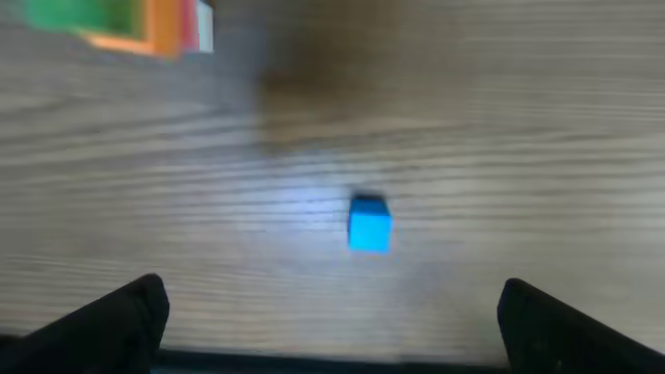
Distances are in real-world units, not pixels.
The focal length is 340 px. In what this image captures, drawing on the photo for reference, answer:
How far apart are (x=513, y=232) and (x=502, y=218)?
15mm

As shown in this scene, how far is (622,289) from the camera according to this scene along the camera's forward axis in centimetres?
27.5

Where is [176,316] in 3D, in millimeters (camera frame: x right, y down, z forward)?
(-133, 108, 290)

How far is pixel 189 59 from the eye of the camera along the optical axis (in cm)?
22.6

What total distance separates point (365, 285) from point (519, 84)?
185 mm

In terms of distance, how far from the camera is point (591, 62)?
223mm

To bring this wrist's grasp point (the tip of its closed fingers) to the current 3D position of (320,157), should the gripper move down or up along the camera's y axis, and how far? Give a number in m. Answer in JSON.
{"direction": "up", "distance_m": 0.054}

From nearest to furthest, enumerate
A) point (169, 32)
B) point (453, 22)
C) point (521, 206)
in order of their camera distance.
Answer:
point (169, 32)
point (453, 22)
point (521, 206)

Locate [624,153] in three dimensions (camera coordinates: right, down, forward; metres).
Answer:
(0.210, -0.027, 0.241)

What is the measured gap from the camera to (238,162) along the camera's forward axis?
24.7 centimetres

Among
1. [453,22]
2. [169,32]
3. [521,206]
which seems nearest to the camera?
[169,32]

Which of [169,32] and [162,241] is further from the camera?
[162,241]

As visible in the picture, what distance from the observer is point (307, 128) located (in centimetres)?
23.9

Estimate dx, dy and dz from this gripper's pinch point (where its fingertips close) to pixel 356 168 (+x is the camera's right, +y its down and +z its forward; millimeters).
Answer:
(18, -46, 147)

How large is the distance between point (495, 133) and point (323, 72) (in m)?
0.13

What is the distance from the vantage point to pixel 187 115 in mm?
238

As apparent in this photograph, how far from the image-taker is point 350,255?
26.9 cm

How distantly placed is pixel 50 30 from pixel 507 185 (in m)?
0.33

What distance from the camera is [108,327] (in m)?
0.07

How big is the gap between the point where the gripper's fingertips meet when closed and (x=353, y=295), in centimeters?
19.1

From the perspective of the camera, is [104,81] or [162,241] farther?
[162,241]

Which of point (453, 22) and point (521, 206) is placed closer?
point (453, 22)

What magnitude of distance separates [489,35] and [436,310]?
21.1 cm

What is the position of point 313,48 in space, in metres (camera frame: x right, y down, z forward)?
(-0.012, -0.094, 0.223)

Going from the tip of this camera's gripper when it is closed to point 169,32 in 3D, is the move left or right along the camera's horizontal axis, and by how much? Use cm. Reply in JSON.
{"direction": "left", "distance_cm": 7.6}

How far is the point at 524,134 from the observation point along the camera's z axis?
238mm

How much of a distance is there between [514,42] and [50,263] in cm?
38.7
